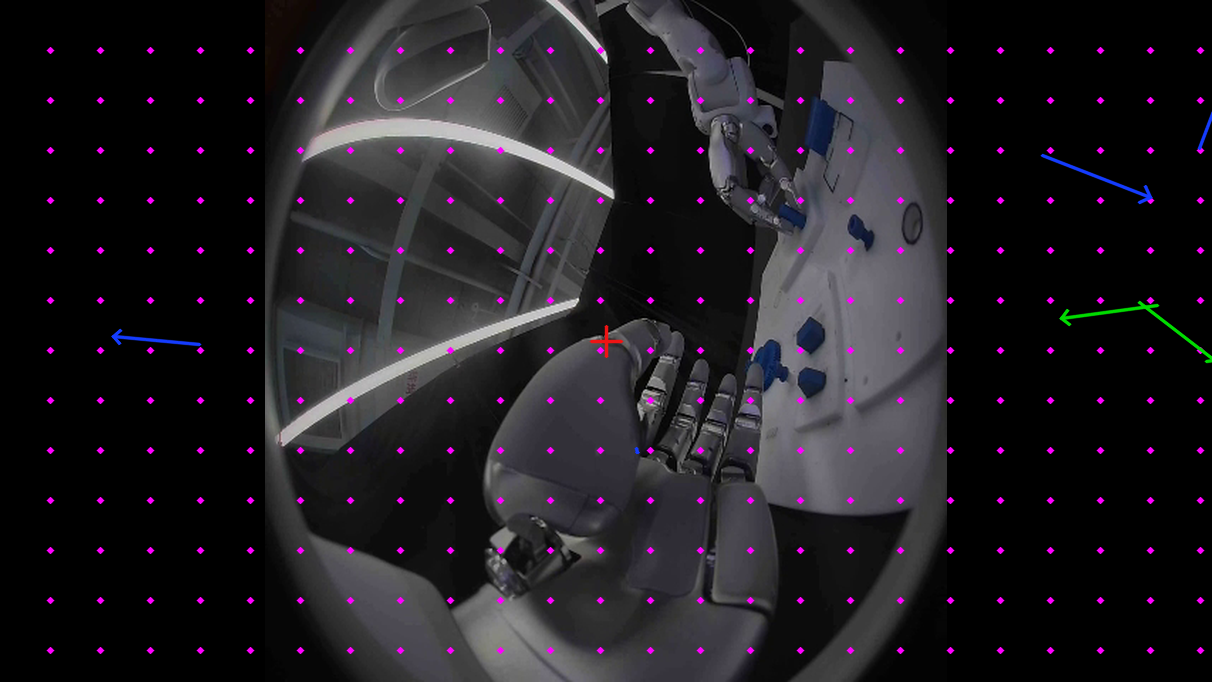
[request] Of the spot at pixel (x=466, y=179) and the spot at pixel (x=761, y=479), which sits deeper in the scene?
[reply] Looks like the spot at pixel (x=466, y=179).
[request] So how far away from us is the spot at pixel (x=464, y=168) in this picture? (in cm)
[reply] Estimated at 142.0 cm.
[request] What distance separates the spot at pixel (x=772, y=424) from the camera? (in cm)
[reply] 13.9 cm, roughly.
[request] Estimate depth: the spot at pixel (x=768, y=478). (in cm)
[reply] 11.3 cm or so.
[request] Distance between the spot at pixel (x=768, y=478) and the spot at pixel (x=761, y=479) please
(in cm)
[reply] My estimate is 1.1 cm.
